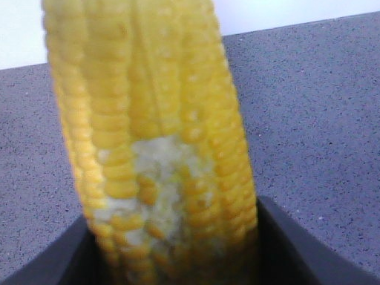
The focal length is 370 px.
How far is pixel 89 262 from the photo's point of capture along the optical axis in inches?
3.65

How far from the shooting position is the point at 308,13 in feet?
1.623

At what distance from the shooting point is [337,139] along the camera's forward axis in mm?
437

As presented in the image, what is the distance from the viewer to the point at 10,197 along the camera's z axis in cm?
45.7

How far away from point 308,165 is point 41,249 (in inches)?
12.70

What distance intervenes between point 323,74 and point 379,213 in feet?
0.601

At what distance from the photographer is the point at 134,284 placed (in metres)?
0.097

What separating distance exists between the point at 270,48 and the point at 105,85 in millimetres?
455

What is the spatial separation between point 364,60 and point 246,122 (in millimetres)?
176

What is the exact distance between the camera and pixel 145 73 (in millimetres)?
83

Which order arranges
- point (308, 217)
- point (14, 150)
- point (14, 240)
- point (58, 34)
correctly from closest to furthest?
point (58, 34), point (308, 217), point (14, 240), point (14, 150)

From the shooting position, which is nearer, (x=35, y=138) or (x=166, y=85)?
(x=166, y=85)

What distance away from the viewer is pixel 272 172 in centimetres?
42.8

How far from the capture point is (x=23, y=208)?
44.9cm

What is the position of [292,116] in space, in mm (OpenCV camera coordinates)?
(127, -32, 456)

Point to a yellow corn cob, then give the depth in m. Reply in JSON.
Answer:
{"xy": [150, 125], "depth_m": 0.086}

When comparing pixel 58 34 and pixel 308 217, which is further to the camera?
pixel 308 217

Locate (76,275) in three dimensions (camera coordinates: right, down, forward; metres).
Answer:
(-0.025, 0.030, 0.083)
